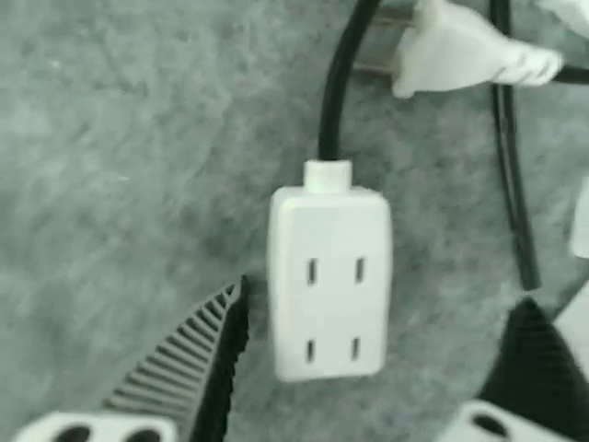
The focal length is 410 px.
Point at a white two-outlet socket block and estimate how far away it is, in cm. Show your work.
Position in the image: (329, 280)
Edge pixels: (330, 161), (330, 377)
Apparent size = 377 - 161 = 216 px
Physical size ≈ 5.6 cm
Distance = focal length · physical size / apparent size = 410 · 5.6 / 216 = 10.6 cm
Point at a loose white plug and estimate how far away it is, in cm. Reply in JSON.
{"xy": [451, 45], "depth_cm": 10.6}
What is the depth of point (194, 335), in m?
0.096
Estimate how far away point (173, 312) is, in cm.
11.8
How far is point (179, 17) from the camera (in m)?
0.102
